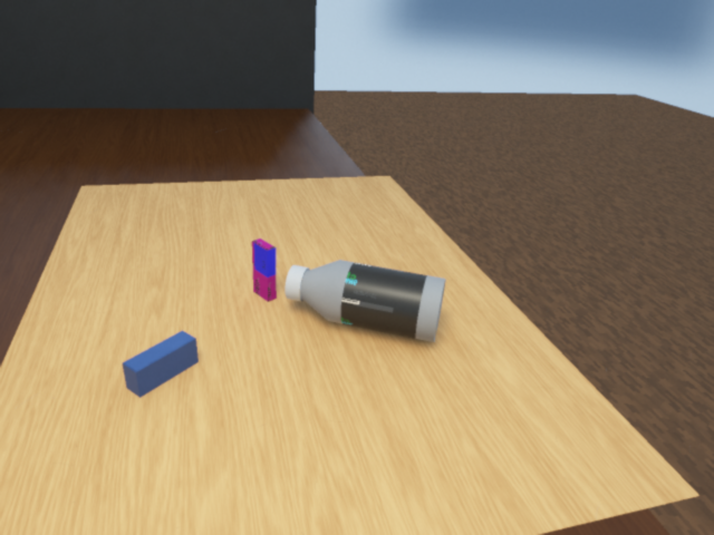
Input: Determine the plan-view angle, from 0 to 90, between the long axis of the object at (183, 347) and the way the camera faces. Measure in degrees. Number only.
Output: 34
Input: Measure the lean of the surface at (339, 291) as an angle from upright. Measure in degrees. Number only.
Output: 32
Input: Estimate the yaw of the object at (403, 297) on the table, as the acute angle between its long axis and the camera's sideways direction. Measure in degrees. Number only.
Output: 15
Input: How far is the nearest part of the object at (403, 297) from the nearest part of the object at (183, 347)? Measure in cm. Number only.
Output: 8.9
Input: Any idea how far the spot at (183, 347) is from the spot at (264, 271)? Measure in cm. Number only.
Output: 11.1
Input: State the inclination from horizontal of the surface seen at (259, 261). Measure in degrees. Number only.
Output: 90
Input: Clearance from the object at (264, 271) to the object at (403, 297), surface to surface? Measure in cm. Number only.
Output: 1.8
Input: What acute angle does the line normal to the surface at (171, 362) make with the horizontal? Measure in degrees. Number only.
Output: 0
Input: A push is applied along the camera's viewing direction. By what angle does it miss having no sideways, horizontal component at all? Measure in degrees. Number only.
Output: 62
